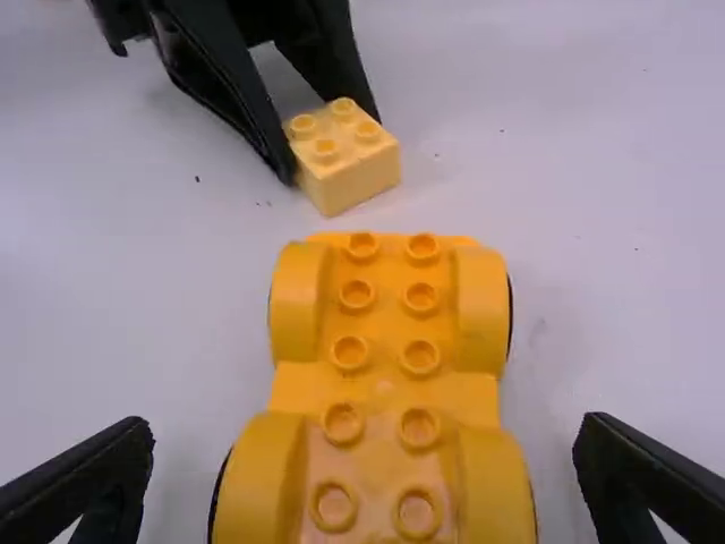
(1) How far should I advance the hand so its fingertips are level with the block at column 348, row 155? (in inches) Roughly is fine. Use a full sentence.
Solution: Projected onto the approach axis, the distance from the fingertips to the block at column 348, row 155 comes to 3 inches.
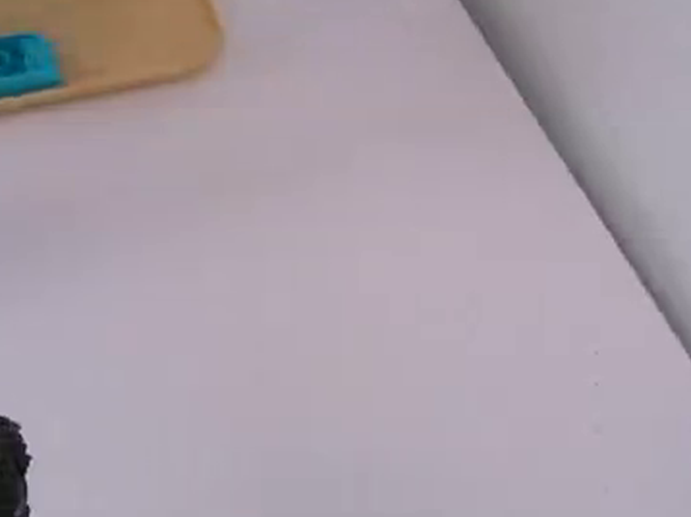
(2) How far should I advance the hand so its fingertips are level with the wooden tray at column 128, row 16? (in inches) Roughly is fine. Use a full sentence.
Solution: Projected onto the approach axis, the distance from the fingertips to the wooden tray at column 128, row 16 comes to 16 inches.
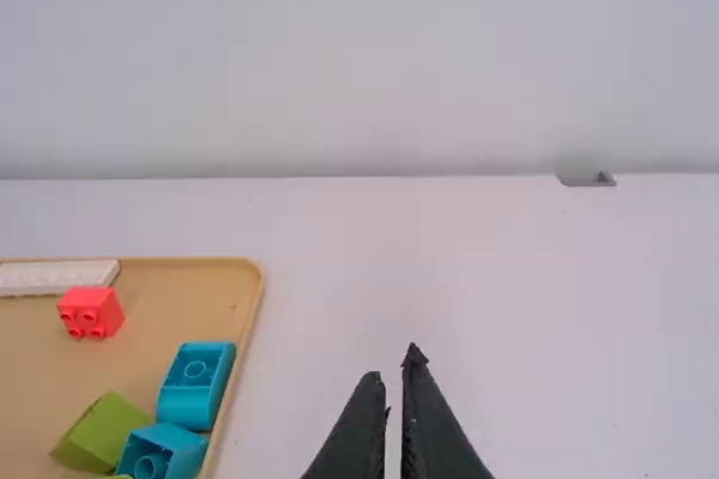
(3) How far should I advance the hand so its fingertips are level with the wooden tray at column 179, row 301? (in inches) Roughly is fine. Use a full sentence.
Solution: Projected onto the approach axis, the distance from the fingertips to the wooden tray at column 179, row 301 comes to 10 inches.
